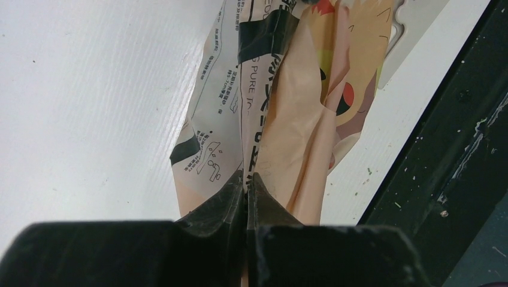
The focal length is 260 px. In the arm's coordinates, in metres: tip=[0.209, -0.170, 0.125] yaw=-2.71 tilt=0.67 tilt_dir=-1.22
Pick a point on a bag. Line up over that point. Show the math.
Bag: pixel (279, 106)
Going straight down, the gripper lands at: (247, 136)
Gap right in the picture ≈ 0.016 m
Gap up in the picture ≈ 0.040 m
Picture right, in the arm's axes = (cos(yaw), sin(yaw)) = (cos(-2.71), sin(-2.71)) = (-0.908, -0.418)
Picture up, in the arm's axes = (-sin(yaw), cos(yaw)) = (0.418, -0.908)
Move = gap right × picture right + gap up × picture up = 0.016 × (-0.908, -0.418) + 0.040 × (0.418, -0.908) = (0.002, -0.043) m
New position = tip + move = (0.209, -0.170) + (0.002, -0.043) = (0.211, -0.213) m
Length of the move = √(0.002² + (-0.043)²) = 0.043 m
Lined up before moving (within 0.02 m)? 0.043 ≥ 0.02, so no
